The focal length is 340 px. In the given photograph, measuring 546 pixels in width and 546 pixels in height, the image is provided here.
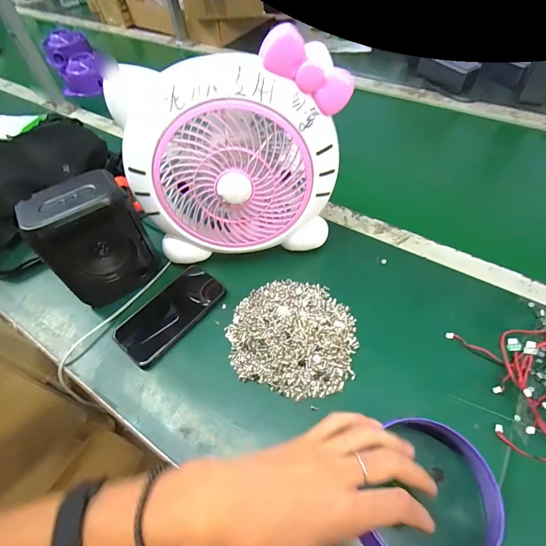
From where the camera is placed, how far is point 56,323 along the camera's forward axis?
0.461 metres

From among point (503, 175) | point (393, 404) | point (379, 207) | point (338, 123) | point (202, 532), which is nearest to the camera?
point (202, 532)

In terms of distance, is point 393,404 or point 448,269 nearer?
point 393,404

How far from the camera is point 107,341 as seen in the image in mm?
442

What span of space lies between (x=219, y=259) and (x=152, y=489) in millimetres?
320

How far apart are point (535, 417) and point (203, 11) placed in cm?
103.5

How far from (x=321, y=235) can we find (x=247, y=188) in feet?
0.471

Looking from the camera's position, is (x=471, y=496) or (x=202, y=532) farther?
(x=471, y=496)

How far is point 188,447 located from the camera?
36.3 centimetres

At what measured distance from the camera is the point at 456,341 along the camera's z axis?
41.0 cm

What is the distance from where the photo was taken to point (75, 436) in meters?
0.510

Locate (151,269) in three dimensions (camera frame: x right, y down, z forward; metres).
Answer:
(-0.172, -0.005, 0.481)

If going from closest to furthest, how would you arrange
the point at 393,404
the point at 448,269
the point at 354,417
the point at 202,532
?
the point at 202,532 → the point at 354,417 → the point at 393,404 → the point at 448,269

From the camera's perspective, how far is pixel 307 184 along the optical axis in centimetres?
41.3

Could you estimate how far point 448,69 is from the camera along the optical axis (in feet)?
2.321

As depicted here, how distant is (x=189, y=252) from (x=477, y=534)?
43.7 cm

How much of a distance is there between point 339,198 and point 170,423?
100.7cm

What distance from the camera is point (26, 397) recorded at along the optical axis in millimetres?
408

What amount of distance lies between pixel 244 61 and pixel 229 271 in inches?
10.86

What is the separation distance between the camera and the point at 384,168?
112.9 cm

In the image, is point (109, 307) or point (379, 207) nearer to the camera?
point (109, 307)

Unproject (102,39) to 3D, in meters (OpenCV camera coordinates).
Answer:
(-0.540, -0.742, 1.080)

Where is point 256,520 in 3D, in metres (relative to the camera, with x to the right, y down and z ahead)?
(-0.011, 0.164, 0.225)
